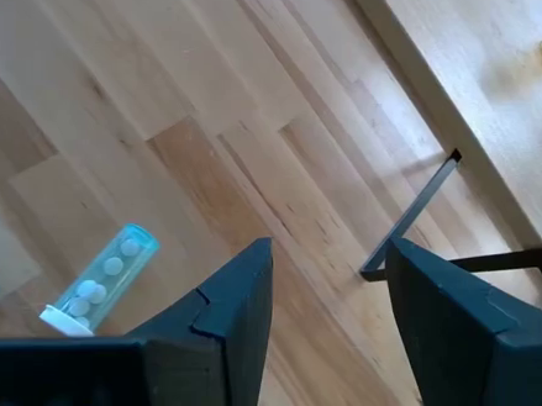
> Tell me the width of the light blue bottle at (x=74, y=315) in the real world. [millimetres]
I'd say 23 mm.
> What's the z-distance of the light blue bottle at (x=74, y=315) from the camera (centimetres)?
Looks like 20.0 cm.
